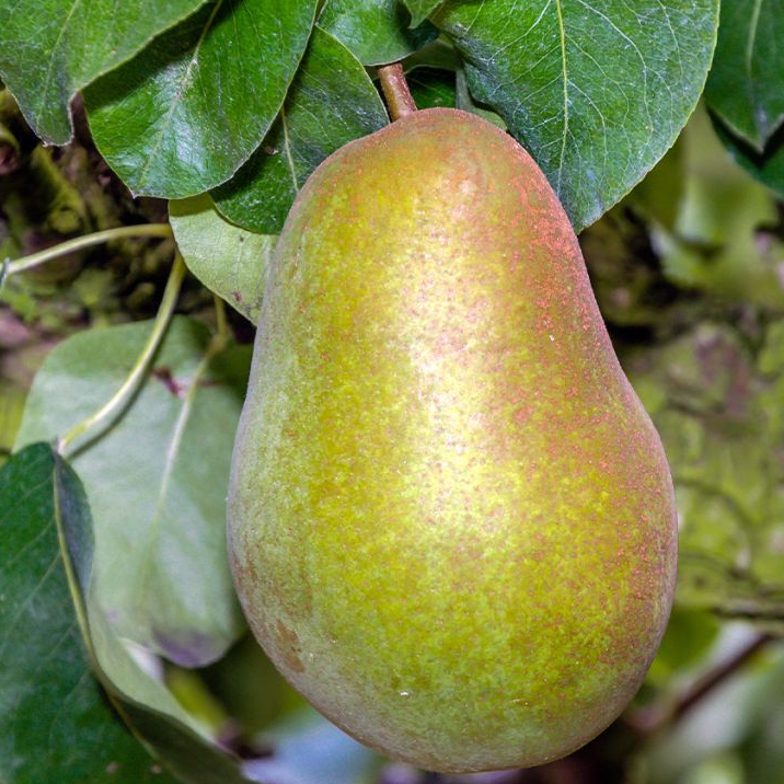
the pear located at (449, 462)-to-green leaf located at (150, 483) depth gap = 8.5 cm
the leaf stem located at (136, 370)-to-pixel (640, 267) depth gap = 6.3 cm
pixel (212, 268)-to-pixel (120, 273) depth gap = 5.6 cm
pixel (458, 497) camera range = 26.3 cm
